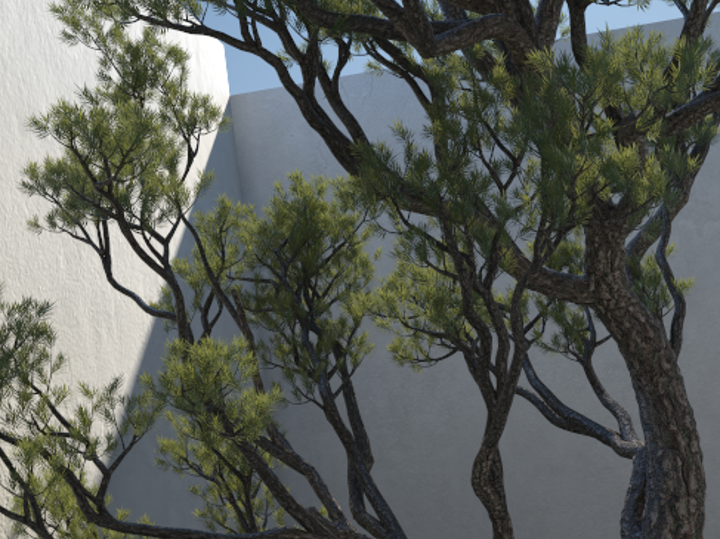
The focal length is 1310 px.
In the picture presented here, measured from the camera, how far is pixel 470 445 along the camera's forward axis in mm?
6001

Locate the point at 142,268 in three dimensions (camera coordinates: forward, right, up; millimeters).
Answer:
(4799, -788, 2)

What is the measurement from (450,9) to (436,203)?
2.68 feet

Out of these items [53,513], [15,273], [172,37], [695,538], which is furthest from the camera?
[172,37]

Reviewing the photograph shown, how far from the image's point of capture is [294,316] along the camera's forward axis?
369 cm

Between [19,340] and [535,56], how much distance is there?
3.68 feet

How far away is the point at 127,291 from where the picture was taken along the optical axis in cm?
335

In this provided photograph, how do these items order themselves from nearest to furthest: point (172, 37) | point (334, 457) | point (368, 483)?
1. point (368, 483)
2. point (172, 37)
3. point (334, 457)

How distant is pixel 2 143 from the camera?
3.81 meters

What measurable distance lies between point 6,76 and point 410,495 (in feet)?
9.66

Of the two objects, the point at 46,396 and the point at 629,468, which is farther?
the point at 629,468

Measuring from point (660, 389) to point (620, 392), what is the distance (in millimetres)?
2890

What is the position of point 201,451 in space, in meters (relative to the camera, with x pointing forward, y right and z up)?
(3.44, -0.42, -0.48)

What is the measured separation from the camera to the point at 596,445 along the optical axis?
232 inches

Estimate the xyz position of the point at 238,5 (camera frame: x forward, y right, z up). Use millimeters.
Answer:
(2578, -232, 505)

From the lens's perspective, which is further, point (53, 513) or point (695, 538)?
point (53, 513)

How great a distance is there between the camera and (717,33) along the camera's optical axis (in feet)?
19.7

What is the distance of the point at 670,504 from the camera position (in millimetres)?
2946

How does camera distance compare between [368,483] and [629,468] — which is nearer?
[368,483]

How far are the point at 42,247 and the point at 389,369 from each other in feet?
8.10

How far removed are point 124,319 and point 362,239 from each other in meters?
1.06

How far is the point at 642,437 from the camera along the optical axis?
19.2 ft

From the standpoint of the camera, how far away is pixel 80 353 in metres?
4.11
